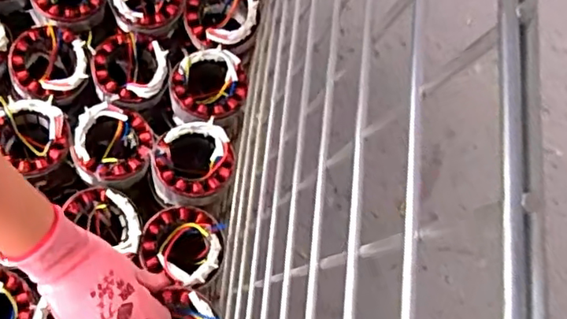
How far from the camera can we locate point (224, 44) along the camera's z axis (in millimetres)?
635

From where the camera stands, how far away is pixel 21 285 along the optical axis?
0.54 metres

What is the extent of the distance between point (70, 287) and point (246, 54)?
0.33m

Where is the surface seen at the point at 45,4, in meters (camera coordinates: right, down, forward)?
(-0.268, -0.173, 0.606)

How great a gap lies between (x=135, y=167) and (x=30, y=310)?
17.7cm

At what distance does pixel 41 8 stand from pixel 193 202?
27.5 centimetres

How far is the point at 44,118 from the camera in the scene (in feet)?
1.92

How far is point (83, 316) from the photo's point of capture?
437mm

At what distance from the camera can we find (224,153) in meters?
0.60

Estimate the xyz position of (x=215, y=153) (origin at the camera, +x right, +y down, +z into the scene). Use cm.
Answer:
(-7.6, -0.6, 60.2)

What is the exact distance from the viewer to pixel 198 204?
0.59 metres

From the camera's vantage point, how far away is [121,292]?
448 mm

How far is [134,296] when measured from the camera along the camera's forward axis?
45.3 cm

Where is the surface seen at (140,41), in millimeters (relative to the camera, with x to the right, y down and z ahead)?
(-165, -134, 633)

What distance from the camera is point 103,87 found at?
1.972ft
